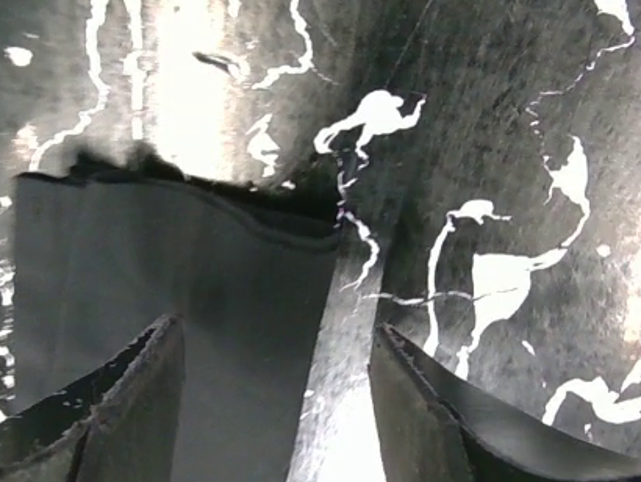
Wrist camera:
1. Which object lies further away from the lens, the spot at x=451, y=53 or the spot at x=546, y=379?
spot at x=546, y=379
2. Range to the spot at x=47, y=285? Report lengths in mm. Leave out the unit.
166
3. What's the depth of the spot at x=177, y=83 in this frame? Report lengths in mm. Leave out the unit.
133
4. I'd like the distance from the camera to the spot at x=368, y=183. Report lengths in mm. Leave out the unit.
136
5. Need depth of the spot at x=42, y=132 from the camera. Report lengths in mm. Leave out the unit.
144
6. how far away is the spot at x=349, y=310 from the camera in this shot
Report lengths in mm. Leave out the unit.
153
